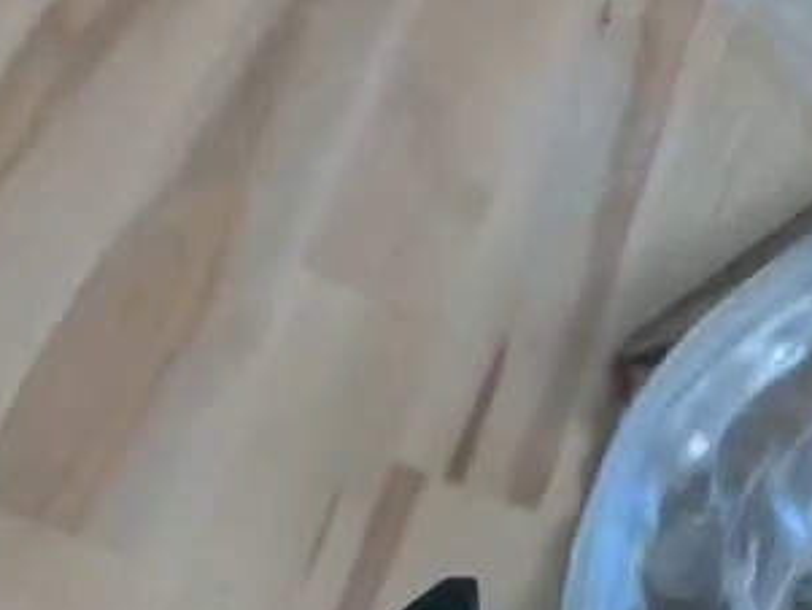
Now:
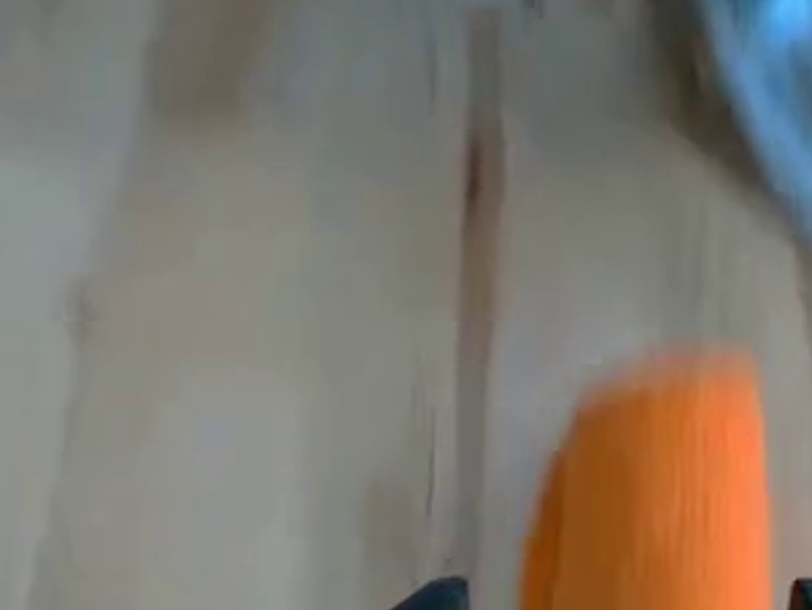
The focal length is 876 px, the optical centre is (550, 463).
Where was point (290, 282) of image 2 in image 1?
out of view
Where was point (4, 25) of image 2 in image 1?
out of view
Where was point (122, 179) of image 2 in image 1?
out of view
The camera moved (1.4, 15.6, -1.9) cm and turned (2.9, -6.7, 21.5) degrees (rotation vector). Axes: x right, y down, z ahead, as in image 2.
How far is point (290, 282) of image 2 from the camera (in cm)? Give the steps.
In image 1: out of view, so can't triangulate
Estimated depth ≈ 21.7 cm
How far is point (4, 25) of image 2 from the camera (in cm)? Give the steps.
In image 1: out of view, so can't triangulate
Estimated depth ≈ 24.2 cm
